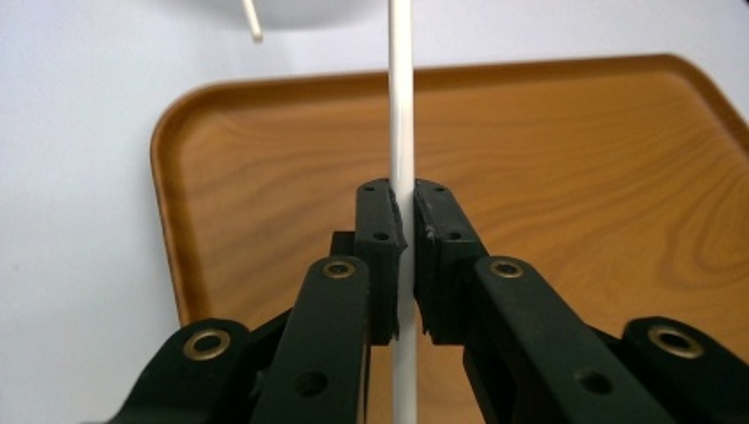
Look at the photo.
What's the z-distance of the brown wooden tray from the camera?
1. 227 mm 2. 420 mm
1. 227 mm
